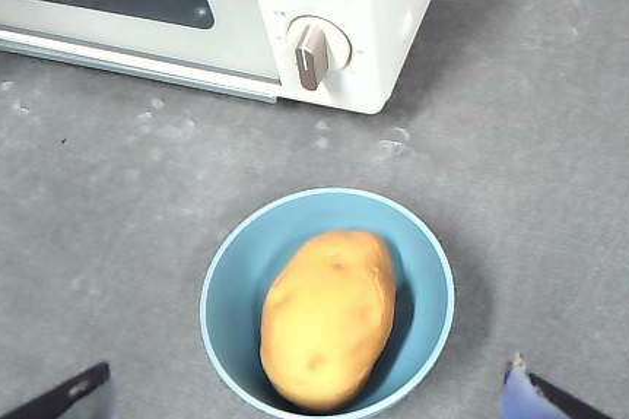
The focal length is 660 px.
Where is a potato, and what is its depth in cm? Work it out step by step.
Location: (329, 320)
Endpoints: (261, 313), (393, 326)
Size in the image = sqrt((393 - 261)**2 + (326 - 313)**2) = 133 px
True size ~ 6.4 cm
Depth = focal length * true size / size in the image = 660 * 6.4 / 133 = 31.8 cm
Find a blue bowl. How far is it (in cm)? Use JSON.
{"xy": [231, 288], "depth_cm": 33.6}
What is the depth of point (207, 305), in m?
0.317
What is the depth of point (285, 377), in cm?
30.6
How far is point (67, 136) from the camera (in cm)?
45.8
